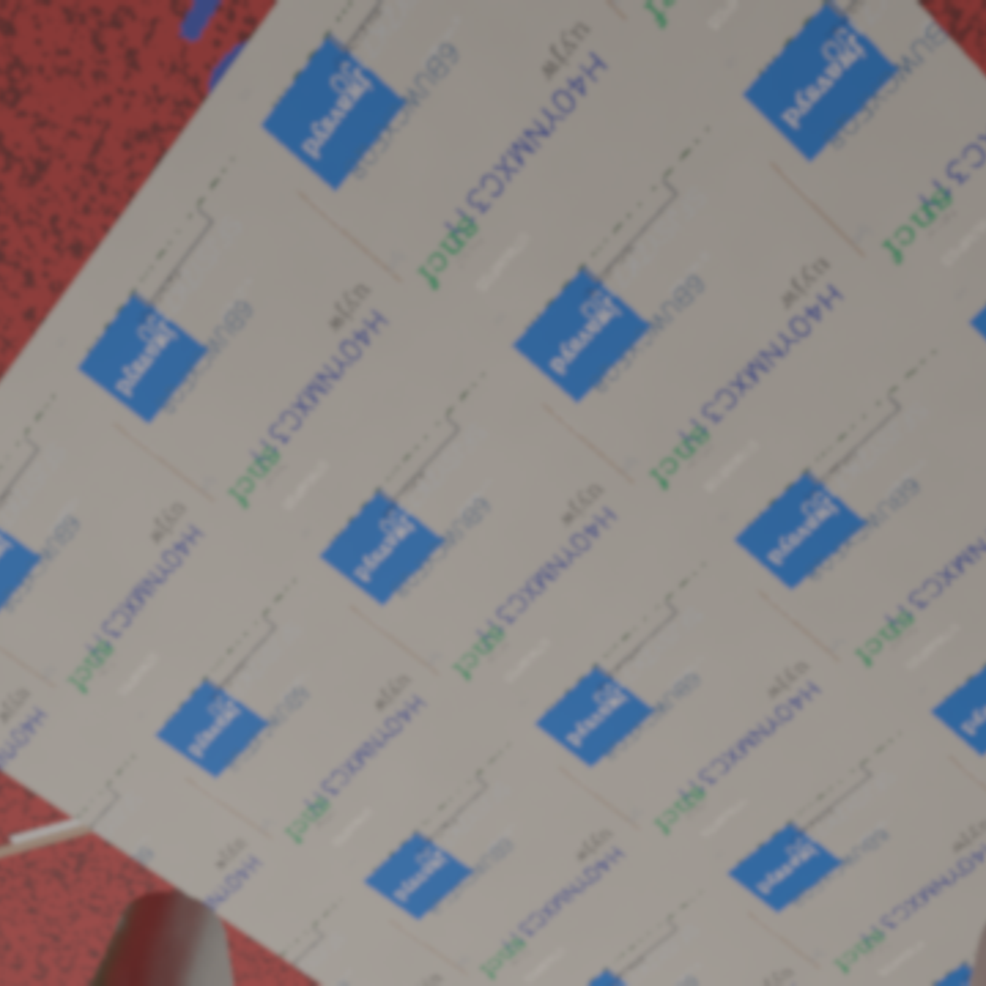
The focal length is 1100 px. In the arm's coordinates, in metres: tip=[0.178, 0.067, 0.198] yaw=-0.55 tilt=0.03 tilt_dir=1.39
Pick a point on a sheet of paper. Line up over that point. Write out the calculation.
Sheet of paper: at (650, 527)
Where the gripper would land: (567, 493)
Error right in the image ≈ 0.014 m
Error up in the image ≈ -0.006 m
Image right, in the arm's axes = (cos(yaw), sin(yaw)) = (cos(-0.55), sin(-0.55)) = (0.853, -0.523)
Image up, in the arm's axes = (-sin(yaw), cos(yaw)) = (0.523, 0.853)
Move = error right × image right + error up × image up = 0.014 × (0.853, -0.523) + (-0.006) × (0.523, 0.853) = (0.009, -0.012) m
Target = tip + move = (0.178, 0.067) + (0.009, -0.012) = (0.187, 0.055) m
Length of the move = √(0.009² + (-0.012)²) = 0.015 m
Lined up to begin with (within 0.02 m)? 0.015 < 0.02, so yes
